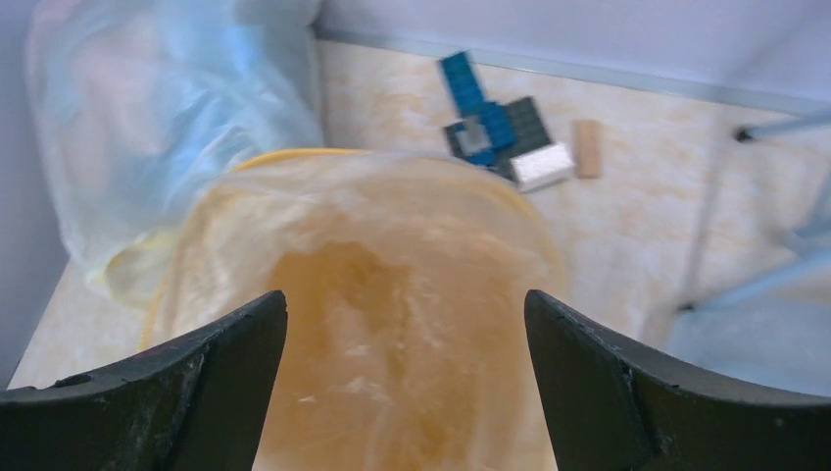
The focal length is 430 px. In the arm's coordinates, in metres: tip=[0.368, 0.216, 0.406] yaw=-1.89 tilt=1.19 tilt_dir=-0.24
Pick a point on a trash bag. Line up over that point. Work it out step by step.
Trash bag: pixel (174, 85)
Spot straight below the gripper: (472, 354)
Gap right in the picture ≈ -0.298 m
Gap up in the picture ≈ 0.271 m
Picture right, in the arm's axes = (cos(yaw), sin(yaw)) = (cos(-1.89), sin(-1.89)) = (-0.314, -0.949)
Picture up, in the arm's axes = (-sin(yaw), cos(yaw)) = (0.949, -0.314)
Move = gap right × picture right + gap up × picture up = -0.298 × (-0.314, -0.949) + 0.271 × (0.949, -0.314) = (0.351, 0.198) m
New position = tip + move = (0.368, 0.216) + (0.351, 0.198) = (0.719, 0.414) m
Distance to move = √(0.351² + 0.198²) = 0.403 m
Lined up already (within 0.02 m)? 0.403 ≥ 0.02, so no
